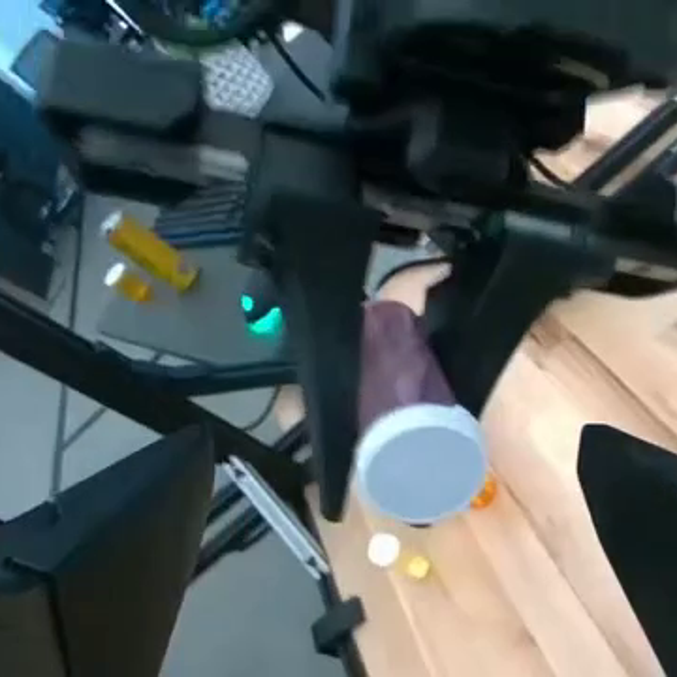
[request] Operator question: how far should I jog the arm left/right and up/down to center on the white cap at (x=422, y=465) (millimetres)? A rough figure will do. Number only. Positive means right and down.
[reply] (6, 12)
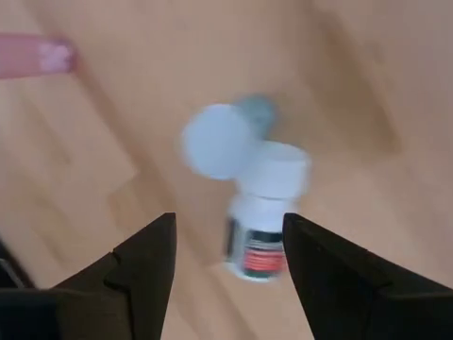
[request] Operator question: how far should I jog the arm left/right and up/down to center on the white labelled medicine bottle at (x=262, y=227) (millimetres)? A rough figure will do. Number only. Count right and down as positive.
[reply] (15, 11)
